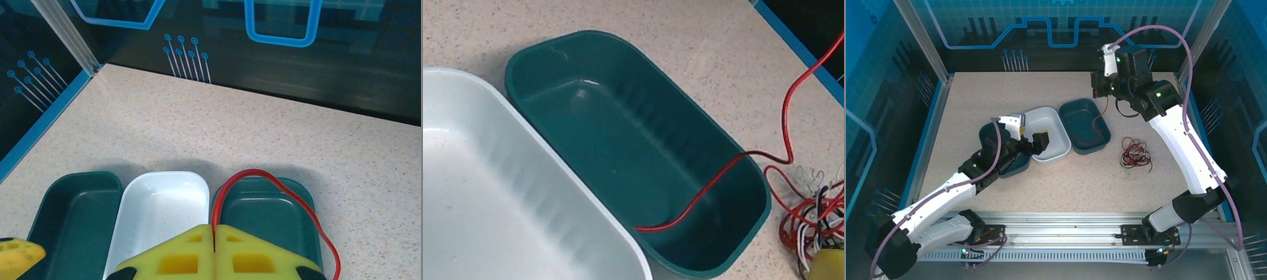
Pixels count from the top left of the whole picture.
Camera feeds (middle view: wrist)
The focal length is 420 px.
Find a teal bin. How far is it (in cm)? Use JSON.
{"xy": [572, 64], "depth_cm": 43.9}
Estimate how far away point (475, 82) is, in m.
0.328
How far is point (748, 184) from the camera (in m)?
0.387
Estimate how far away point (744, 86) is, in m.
0.594
